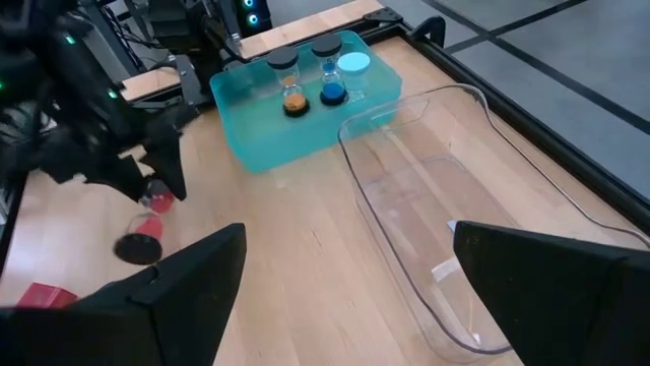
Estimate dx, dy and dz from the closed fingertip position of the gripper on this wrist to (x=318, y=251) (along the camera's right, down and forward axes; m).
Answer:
(-0.016, 0.065, 0.281)

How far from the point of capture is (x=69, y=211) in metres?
0.49

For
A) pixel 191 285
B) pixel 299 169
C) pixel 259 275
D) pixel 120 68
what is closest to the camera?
pixel 191 285

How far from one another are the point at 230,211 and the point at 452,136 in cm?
32.8

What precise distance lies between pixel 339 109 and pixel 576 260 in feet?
1.31

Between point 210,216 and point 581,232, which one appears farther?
point 210,216

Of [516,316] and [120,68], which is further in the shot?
[120,68]

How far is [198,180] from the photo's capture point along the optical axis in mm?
489

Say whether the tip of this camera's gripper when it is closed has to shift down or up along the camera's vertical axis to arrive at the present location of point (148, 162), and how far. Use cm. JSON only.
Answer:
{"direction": "up", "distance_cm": 3.8}

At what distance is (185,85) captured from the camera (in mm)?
605

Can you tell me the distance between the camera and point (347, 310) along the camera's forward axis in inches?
13.53

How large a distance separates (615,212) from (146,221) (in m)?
0.54

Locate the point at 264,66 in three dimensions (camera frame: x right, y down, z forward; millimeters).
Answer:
(-102, -199, 575)

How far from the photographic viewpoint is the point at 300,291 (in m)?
0.36

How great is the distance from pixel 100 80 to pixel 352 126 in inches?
12.20

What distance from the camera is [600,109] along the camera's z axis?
1550 millimetres

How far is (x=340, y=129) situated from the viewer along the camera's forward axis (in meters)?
0.48

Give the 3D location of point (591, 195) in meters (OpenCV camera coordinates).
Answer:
(0.315, 0.017, 0.384)

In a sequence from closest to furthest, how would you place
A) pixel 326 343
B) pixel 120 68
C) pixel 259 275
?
1. pixel 326 343
2. pixel 259 275
3. pixel 120 68

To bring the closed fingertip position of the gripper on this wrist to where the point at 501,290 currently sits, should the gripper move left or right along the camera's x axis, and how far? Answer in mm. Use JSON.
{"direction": "right", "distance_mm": 36}

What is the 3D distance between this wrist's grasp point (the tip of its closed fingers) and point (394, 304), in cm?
26.3

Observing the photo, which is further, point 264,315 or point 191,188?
point 191,188

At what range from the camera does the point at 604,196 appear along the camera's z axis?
1.244ft

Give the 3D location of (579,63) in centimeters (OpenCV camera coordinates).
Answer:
(138.4, -63.3, 176.7)

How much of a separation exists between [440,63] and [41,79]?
0.54 m

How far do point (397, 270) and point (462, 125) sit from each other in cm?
24.8

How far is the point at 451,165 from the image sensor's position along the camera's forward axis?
44.0cm
